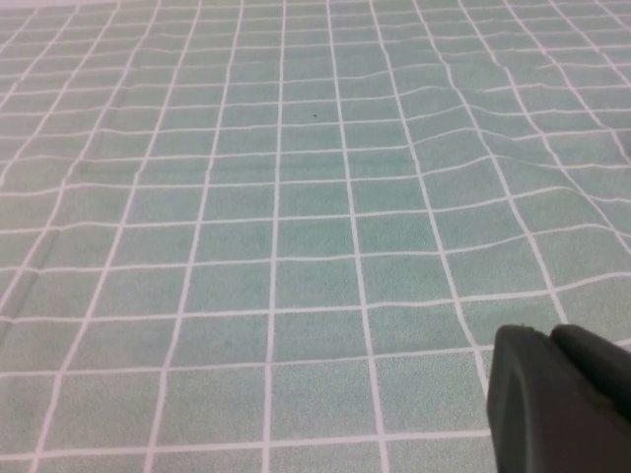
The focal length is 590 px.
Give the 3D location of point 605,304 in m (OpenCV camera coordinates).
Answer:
(0.140, 0.029, 0.286)

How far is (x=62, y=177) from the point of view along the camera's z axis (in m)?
0.404

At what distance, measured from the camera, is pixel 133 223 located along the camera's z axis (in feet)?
1.200

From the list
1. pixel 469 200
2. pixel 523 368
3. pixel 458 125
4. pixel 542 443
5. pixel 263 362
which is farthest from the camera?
pixel 458 125

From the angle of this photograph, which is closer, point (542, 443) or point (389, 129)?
point (542, 443)

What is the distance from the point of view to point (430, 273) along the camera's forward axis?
1.027 ft

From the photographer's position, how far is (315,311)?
0.982ft

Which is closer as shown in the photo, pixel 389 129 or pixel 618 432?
pixel 618 432

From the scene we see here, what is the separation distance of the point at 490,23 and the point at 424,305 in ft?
1.290

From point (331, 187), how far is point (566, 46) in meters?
0.290

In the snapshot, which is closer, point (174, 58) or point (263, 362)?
point (263, 362)

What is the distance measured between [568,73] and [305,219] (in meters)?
0.276

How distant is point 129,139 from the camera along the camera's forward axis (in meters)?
0.446

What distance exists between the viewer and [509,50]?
0.527 metres

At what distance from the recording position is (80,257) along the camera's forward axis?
0.344 meters

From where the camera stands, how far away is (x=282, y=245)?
340 mm

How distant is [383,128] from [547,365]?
0.360 meters

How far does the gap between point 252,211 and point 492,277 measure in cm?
14.8

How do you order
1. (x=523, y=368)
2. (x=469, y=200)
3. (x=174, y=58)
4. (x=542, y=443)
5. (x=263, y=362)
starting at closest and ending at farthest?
(x=542, y=443) < (x=523, y=368) < (x=263, y=362) < (x=469, y=200) < (x=174, y=58)

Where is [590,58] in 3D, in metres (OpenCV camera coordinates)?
(0.234, -0.157, 0.505)

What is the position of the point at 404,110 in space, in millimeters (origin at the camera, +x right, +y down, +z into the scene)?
(71, -102, 454)

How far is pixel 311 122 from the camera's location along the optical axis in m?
0.450

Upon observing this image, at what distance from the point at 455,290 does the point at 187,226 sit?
6.39 inches
